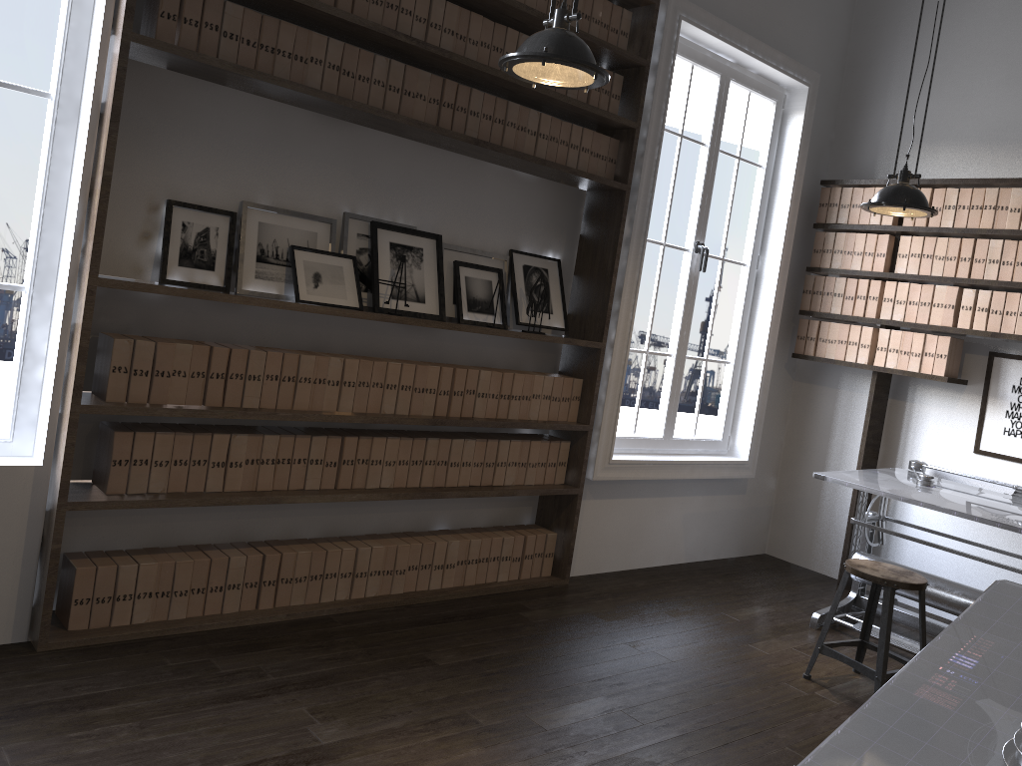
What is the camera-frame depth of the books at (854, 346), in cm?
532.0
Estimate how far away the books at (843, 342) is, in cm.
537.4
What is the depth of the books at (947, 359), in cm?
493.1
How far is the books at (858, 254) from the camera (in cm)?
535.0
